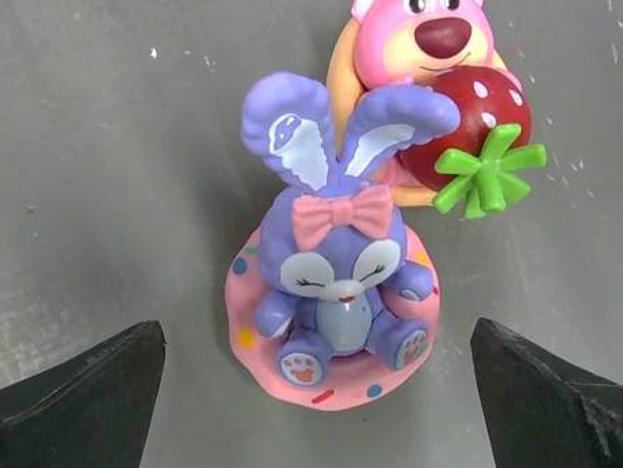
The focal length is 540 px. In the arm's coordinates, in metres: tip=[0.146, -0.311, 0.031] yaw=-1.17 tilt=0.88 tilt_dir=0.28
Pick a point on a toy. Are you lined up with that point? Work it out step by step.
Toy: at (419, 26)
Spot straight below the gripper: (315, 335)
Offset right in the image ≈ 0.024 m
Offset up in the image ≈ 0.077 m
Image right, in the arm's axes = (cos(yaw), sin(yaw)) = (cos(-1.17), sin(-1.17)) = (0.390, -0.921)
Image up, in the arm's axes = (-sin(yaw), cos(yaw)) = (0.921, 0.390)
Move = offset right * image right + offset up * image up = 0.024 * (0.390, -0.921) + 0.077 * (0.921, 0.390) = (0.080, 0.008) m
Target = tip + move = (0.146, -0.311) + (0.080, 0.008) = (0.226, -0.303) m
Distance to move = sqrt(0.080^2 + 0.008^2) = 0.080 m
Lined up (within 0.02 m)? 0.080 >= 0.02, so no
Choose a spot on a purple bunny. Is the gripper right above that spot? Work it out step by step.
Purple bunny: at (334, 229)
Spot straight below the gripper: (315, 335)
Offset right in the image ≈ 0.001 m
Offset up in the image ≈ 0.027 m
Image right, in the arm's axes = (cos(yaw), sin(yaw)) = (cos(-1.17), sin(-1.17)) = (0.390, -0.921)
Image up, in the arm's axes = (-sin(yaw), cos(yaw)) = (0.921, 0.390)
Move = offset right * image right + offset up * image up = 0.001 * (0.390, -0.921) + 0.027 * (0.921, 0.390) = (0.025, 0.010) m
Target = tip + move = (0.146, -0.311) + (0.025, 0.010) = (0.171, -0.301) m
Distance to move = sqrt(0.025^2 + 0.010^2) = 0.027 m
Lined up (within 0.02 m)? 0.027 >= 0.02, so no
